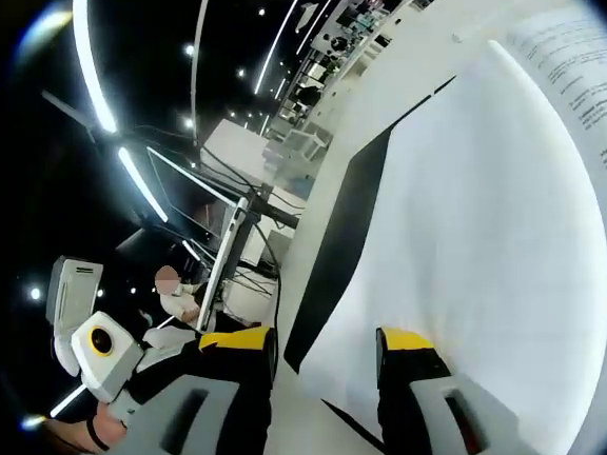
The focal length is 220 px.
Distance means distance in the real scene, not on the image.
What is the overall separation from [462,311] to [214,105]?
15.801ft

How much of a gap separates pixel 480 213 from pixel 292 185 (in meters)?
4.020

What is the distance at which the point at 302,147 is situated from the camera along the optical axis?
3.153m

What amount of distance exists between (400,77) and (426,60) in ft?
0.256

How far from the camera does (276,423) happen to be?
174 mm

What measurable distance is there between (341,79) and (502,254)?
2.660 m

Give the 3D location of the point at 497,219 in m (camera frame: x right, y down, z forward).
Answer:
(0.093, -0.005, 0.077)

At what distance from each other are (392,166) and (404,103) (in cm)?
12.7

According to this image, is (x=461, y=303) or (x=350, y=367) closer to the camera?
(x=461, y=303)

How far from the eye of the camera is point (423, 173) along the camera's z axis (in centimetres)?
15.6

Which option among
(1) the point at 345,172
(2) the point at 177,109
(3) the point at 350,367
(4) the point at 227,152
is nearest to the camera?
(3) the point at 350,367

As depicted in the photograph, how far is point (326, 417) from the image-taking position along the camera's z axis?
12.3cm

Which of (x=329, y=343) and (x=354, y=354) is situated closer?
(x=354, y=354)

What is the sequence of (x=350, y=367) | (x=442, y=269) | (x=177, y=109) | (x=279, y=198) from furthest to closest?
1. (x=177, y=109)
2. (x=279, y=198)
3. (x=350, y=367)
4. (x=442, y=269)

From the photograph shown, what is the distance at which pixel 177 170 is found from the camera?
14.95 inches

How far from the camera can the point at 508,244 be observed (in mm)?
66

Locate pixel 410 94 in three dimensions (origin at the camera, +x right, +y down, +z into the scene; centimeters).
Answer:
(14.6, -19.0, 24.6)

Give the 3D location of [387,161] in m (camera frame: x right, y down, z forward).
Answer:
(0.092, -0.074, 0.228)

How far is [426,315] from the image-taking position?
98 millimetres

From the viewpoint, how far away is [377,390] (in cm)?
9.8

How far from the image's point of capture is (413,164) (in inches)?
6.88

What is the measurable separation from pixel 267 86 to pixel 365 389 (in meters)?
5.330

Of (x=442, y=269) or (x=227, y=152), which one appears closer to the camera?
(x=442, y=269)
